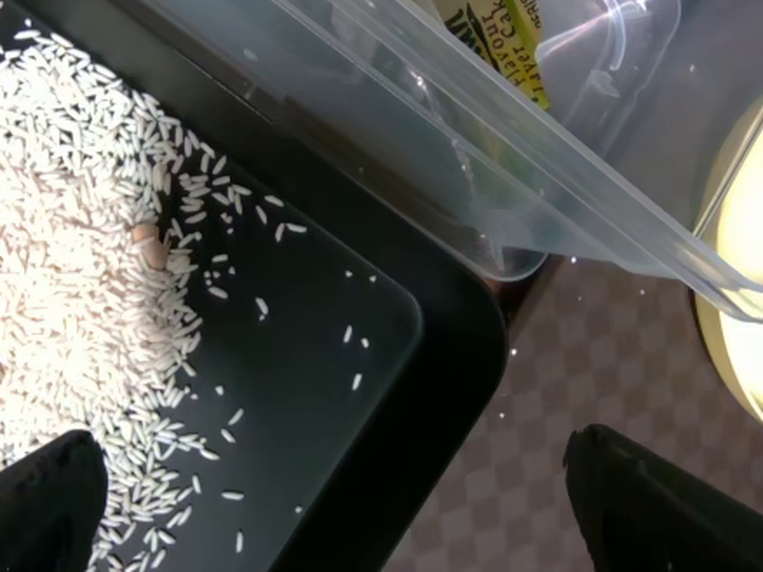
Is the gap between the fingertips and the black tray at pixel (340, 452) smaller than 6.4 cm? no
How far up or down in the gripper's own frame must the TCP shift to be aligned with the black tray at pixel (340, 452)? down: 8.0 cm
